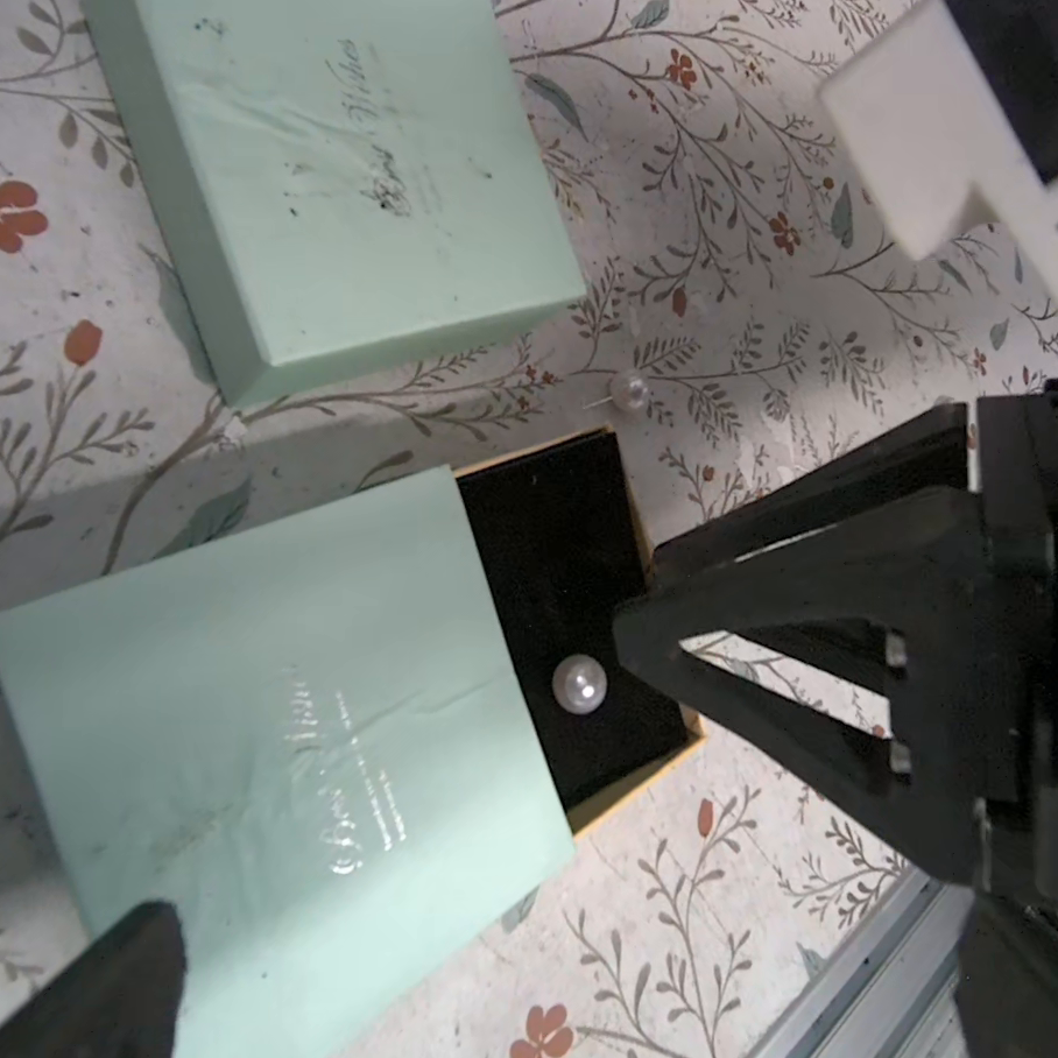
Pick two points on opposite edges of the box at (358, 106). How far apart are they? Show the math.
True span ≈ 9.4 cm
Opposite edges: (146, 176), (505, 58)
Span in the image = sqrt((505 - 146)^2 + (176 - 58)^2) = 378 px
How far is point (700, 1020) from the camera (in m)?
0.245
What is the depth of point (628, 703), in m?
0.206
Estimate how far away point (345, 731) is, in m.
0.156
